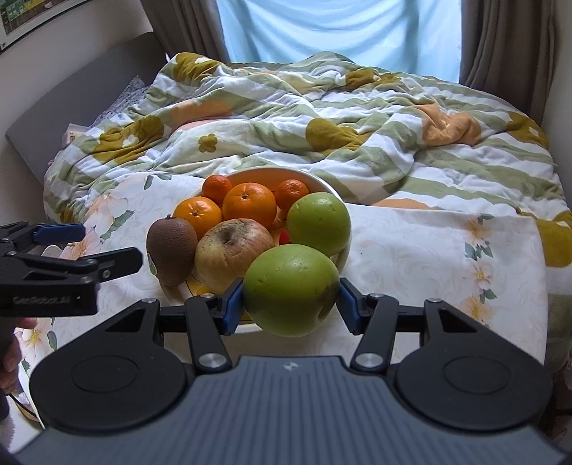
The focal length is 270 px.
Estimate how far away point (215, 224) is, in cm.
25.9
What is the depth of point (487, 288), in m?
0.20
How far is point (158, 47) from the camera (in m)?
1.25
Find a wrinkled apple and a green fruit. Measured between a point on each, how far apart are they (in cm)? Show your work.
Wrinkled apple: at (232, 250), depth ≈ 19.9 cm
Green fruit: at (318, 223), depth ≈ 20.2 cm
Gap in the image plane ≈ 6.8 cm
Depth gap = 20.2 − 19.9 = 0.3 cm
Total distance = √(gap in the image plane² + depth gap²) = √(6.8² + 0.3²) = 6.8 cm
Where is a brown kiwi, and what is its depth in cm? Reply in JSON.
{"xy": [171, 246], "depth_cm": 21.0}
